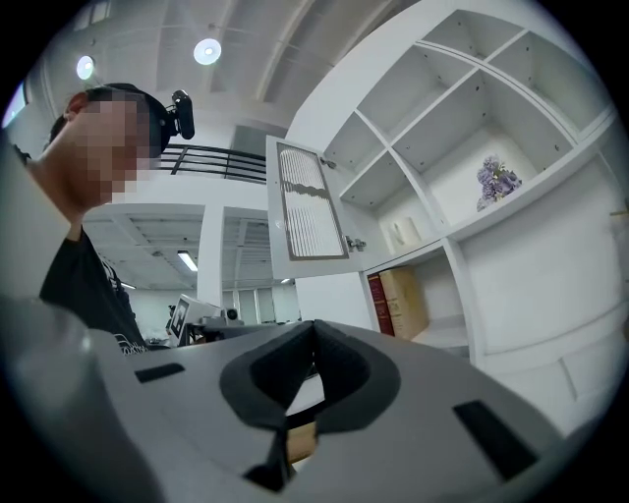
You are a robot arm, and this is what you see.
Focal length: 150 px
Tell me if the cup near (403, 233) is nearer to the camera than 20 cm.
no

Is the separation between the spot at pixel (320, 260) and the camera under 20 cm?
no

nearer the camera? the spot at pixel (415, 248) or the spot at pixel (399, 248)
the spot at pixel (415, 248)

Find the distance between the cup near (403, 233) and the spot at pixel (368, 212).
approx. 32.3 cm

Judging by depth only, is the spot at pixel (414, 257) nearer to the viewer than the spot at pixel (368, 212)?
yes

